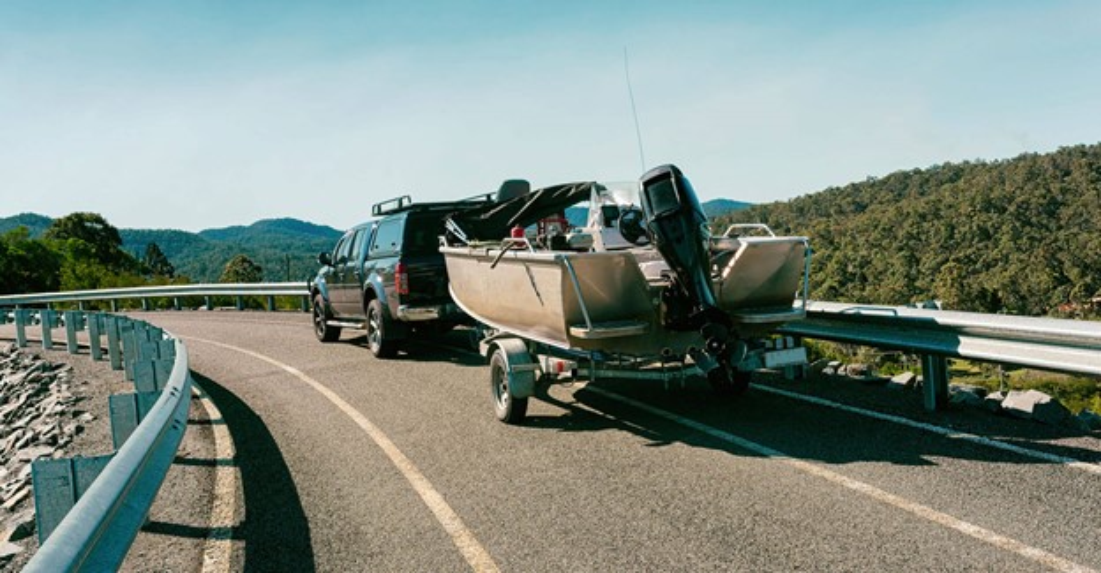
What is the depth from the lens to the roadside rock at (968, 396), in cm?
751.2
